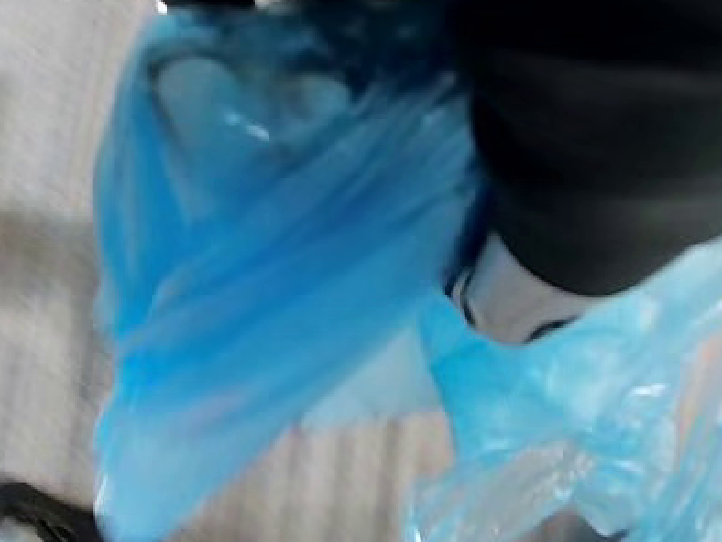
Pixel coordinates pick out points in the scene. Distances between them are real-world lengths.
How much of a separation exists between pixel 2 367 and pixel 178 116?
0.574 m

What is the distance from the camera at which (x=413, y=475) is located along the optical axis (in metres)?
0.648

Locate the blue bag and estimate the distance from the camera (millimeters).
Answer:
[279,286], 93 millimeters

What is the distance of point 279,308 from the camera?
95 millimetres

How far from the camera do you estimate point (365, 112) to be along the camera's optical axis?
3.18 inches

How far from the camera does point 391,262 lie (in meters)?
0.089

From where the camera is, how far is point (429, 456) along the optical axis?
0.656m

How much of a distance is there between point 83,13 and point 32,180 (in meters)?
0.179

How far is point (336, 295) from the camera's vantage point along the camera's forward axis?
92 millimetres

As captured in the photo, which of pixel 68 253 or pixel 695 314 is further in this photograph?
pixel 68 253

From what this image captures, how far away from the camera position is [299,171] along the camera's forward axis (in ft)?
0.283

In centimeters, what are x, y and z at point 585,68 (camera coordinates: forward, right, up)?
(5.0, 2.1, 1.9)

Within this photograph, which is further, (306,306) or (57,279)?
(57,279)

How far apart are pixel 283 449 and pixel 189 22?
1.890 feet

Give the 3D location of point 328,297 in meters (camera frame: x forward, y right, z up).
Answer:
(0.092, -0.005, -0.004)

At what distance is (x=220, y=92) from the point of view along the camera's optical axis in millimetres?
85

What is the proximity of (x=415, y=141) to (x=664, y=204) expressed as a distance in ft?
0.118

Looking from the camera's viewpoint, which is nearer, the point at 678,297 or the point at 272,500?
the point at 678,297
